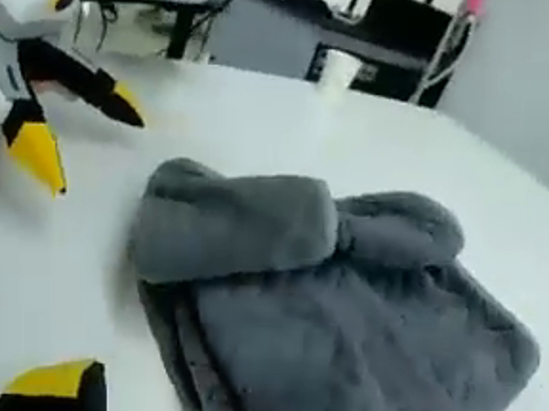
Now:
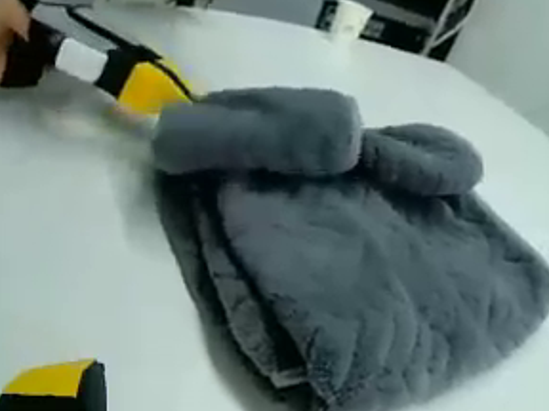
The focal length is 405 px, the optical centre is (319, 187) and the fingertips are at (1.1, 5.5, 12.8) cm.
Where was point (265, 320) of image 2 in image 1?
out of view
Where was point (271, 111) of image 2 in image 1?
[244, 212]
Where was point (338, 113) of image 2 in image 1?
[311, 208]
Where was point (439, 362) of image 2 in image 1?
out of view
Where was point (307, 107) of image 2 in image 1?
[278, 208]
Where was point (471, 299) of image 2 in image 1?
[446, 375]
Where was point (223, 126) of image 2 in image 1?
[197, 232]
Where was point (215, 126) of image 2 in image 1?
[189, 232]
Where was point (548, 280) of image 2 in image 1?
[528, 348]
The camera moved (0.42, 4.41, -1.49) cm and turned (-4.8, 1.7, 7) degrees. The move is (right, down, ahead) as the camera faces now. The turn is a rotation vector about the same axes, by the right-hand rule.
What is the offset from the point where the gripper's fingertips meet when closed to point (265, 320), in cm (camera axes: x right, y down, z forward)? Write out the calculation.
In image 1: out of view, so can't triangulate
Depth: about 16.0 cm
Right of the camera: about -2.2 cm
Down from the camera: about 5.5 cm
From the fingertips = (right, down, depth) - fingertips = (-2.2, 5.5, 16.0) - (1.1, 5.5, 12.8) = (-3.3, 0.0, 3.2) cm
Would closing now pinch that exact spot? no
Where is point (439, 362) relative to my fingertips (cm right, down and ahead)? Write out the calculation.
In image 1: out of view, so can't triangulate
Depth: about 17.9 cm
Right of the camera: about 5.9 cm
Down from the camera: about 8.6 cm
From the fingertips = (right, down, depth) - fingertips = (5.9, 8.6, 17.9) - (1.1, 5.5, 12.8) = (4.8, 3.1, 5.1) cm
Would closing now pinch that exact spot? no
